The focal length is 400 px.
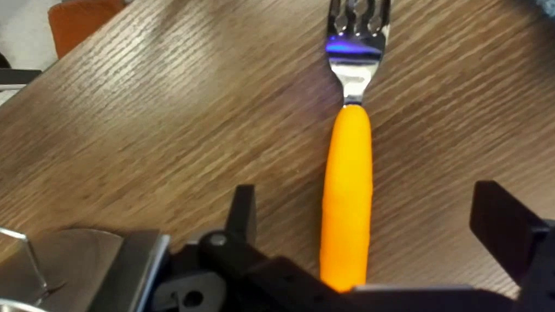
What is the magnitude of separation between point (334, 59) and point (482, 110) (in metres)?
0.074

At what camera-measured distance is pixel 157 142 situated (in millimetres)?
197

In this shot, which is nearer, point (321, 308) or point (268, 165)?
point (321, 308)

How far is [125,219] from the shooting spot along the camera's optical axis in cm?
20.7

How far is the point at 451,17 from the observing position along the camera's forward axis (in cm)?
17.6

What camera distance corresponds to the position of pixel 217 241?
11.3 centimetres

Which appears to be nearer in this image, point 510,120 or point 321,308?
point 321,308

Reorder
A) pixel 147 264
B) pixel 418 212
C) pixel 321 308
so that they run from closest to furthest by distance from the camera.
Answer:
1. pixel 321 308
2. pixel 147 264
3. pixel 418 212

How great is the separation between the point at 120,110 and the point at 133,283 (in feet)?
0.395

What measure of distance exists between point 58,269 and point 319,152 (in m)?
0.120

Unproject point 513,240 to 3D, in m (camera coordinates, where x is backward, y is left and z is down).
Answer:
(-0.123, -0.074, 0.027)

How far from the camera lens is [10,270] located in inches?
6.29

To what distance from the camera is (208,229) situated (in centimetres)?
20.5

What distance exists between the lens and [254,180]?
0.650ft

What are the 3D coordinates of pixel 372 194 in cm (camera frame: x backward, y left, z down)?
(-18.5, -4.4, 1.8)

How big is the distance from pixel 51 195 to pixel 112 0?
2.488 ft

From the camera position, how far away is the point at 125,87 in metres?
0.192

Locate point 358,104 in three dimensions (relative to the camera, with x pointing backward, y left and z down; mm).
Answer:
(-184, -37, -24)

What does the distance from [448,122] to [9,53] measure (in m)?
1.063

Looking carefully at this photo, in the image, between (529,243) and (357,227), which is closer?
(529,243)

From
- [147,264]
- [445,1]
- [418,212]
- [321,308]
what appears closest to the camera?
[321,308]

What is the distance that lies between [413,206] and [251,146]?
0.085 meters

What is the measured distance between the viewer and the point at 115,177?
0.202m
